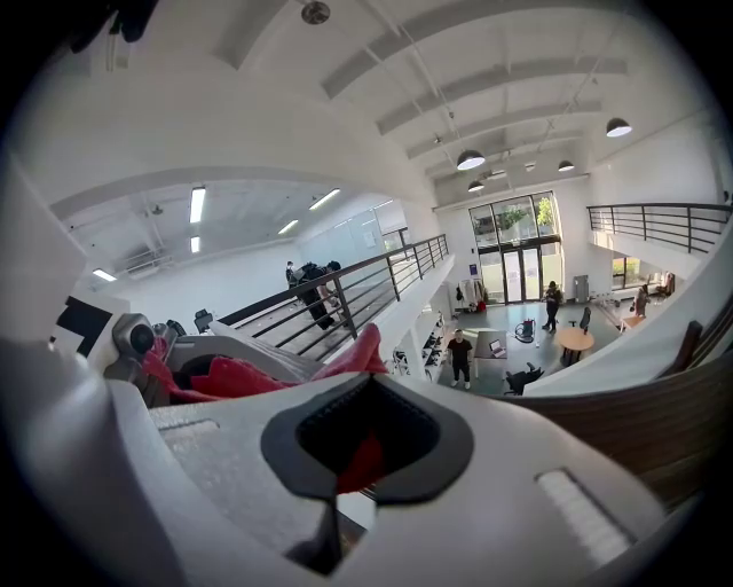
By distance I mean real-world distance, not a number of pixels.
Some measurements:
(1) How far do you reckon pixel <276, 153> is from pixel <464, 197>? Tell me briefly.
Solution: About 641cm, straight-line.
(2) Taking depth into account, what's the distance between pixel <402, 175> and pixel <317, 239>? Tell me briefly.
Solution: approx 372cm
(3) Is pixel <464, 197> less than 800cm away from where the picture was taken? Answer yes or no.
Solution: yes
(4) Estimate the depth separation of pixel <402, 175> relative to pixel <276, 153>. Answer in a sentence.
Solution: It's 229cm deeper.
(5) Say the depth of pixel <497, 259>. Answer in a sentence.
Solution: It's 590cm away.
(6) Camera distance of pixel <317, 239>? Answer in a sentence.
Solution: It's about 598cm away.
(7) Say the depth of pixel <272, 290>. Answer in a sentence.
Solution: It's about 601cm away.
